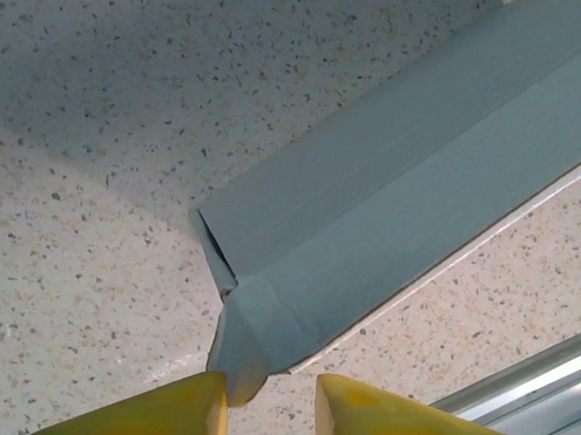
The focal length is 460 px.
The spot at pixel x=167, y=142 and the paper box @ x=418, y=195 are 139 mm apart.
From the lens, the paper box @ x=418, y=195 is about 120 mm away.
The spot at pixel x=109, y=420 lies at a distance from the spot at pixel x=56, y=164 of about 172 mm.
